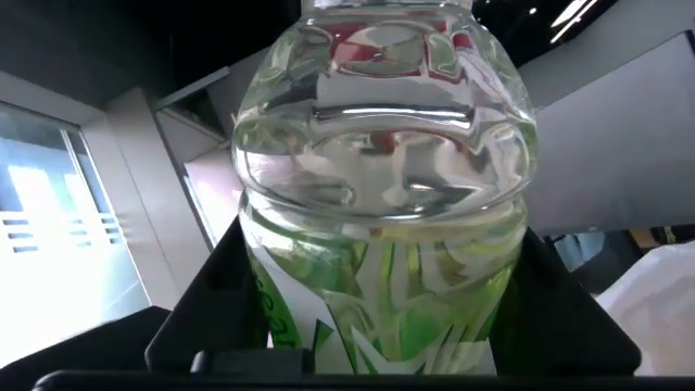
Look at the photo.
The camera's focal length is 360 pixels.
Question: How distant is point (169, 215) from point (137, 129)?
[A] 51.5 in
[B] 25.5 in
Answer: [B]

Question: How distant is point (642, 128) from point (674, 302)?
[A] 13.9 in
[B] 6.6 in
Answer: [A]

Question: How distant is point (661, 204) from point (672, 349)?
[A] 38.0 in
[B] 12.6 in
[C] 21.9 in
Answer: [B]

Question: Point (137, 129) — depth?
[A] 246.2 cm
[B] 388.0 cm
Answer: [A]

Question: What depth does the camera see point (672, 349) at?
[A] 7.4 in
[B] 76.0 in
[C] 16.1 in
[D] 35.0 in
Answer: [C]

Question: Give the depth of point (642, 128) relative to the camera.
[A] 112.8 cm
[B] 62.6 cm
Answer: [B]

